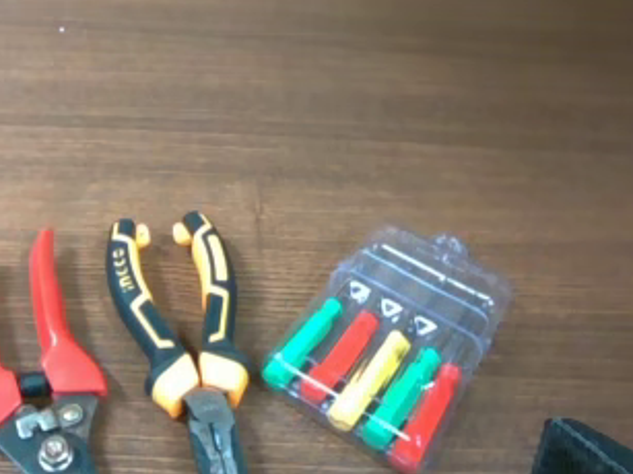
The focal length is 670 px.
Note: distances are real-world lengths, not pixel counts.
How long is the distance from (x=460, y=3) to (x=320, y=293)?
38.4 cm

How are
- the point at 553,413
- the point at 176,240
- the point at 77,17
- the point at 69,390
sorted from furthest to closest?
the point at 77,17
the point at 176,240
the point at 553,413
the point at 69,390

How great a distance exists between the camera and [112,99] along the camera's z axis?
417 millimetres

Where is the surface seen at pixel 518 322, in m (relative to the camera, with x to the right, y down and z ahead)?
(0.093, 0.040, 0.335)

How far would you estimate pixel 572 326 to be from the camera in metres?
0.34

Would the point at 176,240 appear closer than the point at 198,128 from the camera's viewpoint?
Yes

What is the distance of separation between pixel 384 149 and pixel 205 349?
7.93 inches

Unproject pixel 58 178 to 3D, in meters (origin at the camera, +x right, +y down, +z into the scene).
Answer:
(-0.143, -0.032, 0.354)

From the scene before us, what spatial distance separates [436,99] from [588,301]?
0.592 feet

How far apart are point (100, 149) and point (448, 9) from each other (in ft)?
1.13

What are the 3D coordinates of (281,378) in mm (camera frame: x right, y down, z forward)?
(-15, 57, 274)

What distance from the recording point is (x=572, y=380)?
315 millimetres

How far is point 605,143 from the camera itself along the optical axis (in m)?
0.46

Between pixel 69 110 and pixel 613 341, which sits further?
pixel 69 110

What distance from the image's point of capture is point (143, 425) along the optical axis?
259 mm

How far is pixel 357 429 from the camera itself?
0.877 feet

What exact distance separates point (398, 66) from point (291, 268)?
0.747 feet

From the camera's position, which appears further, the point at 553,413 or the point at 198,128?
the point at 198,128

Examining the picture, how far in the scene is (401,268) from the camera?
321 mm

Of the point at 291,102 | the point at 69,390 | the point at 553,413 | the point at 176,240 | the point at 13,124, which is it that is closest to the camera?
the point at 69,390

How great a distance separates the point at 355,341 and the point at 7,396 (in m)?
0.14

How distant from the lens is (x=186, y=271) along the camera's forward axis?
1.052 feet

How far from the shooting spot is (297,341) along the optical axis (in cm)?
28.6
